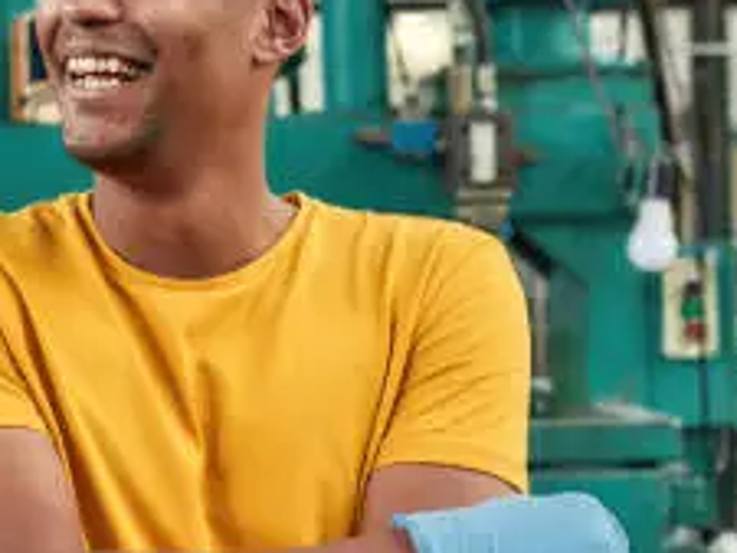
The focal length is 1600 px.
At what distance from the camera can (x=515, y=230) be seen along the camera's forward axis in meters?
2.38

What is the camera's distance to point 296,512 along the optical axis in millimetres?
1341

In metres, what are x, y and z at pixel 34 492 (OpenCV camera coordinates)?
(-0.26, 0.17, 1.24)

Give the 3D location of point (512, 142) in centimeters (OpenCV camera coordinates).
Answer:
(20, -18, 224)

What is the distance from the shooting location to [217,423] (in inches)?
53.0

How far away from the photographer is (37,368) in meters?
1.35

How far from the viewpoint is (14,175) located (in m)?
2.27

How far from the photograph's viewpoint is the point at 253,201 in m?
1.44

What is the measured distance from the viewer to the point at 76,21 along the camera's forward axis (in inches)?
51.3

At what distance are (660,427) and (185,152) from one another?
43.3 inches

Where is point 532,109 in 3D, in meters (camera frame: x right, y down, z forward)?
(0.23, -0.24, 2.35)

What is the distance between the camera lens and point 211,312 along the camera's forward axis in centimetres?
137

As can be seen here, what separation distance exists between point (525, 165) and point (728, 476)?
1.67m

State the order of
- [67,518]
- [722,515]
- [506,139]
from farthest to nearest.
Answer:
1. [722,515]
2. [506,139]
3. [67,518]

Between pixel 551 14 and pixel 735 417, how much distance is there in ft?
2.43

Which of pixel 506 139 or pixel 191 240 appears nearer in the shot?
pixel 191 240

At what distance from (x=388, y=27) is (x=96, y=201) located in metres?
1.21

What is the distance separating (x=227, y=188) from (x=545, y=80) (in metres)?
1.13

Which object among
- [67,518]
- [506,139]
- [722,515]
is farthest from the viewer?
[722,515]

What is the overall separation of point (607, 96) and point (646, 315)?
0.38 m

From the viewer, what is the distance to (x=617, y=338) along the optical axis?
2463mm

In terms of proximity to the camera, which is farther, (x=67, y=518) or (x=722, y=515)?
(x=722, y=515)

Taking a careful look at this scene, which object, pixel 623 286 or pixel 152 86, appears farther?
pixel 623 286
